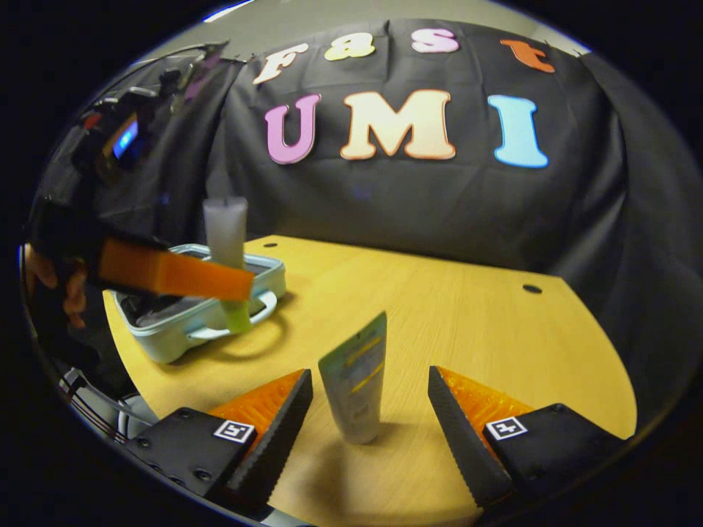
* **farther from viewpoint the wooden table at <488, 329> vs the spot at <296, 216>:** the spot at <296, 216>
* **foreground pick, the spot at <555, 317> vs the spot at <567, 272>:** the spot at <555, 317>
* **the spot at <488, 132> depth from viewpoint:** 21 inches
* **camera-to-spot at <316, 168> distance:** 32 inches
* **the spot at <455, 389> depth:** 4 inches
* **the spot at <392, 240> distance to camera:** 32 inches
